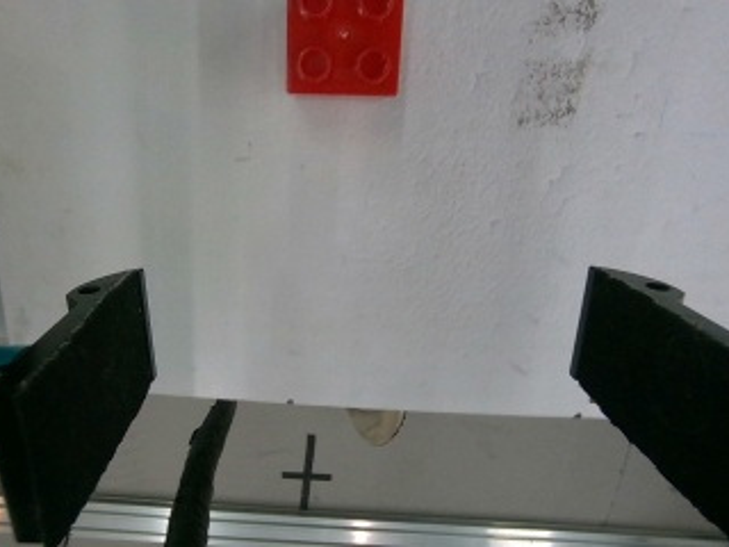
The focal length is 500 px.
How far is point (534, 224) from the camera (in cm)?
19.8
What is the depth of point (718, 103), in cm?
18.5
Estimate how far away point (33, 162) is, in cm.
18.9
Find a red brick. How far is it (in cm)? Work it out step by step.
Location: (345, 46)
Edges: (288, 49), (399, 49)
Size in the image = 399 - 288 = 111 px
Physical size ~ 3.1 cm
Distance from the camera = focal length * physical size / size in the image = 500 * 3.1 / 111 = 14.0 cm
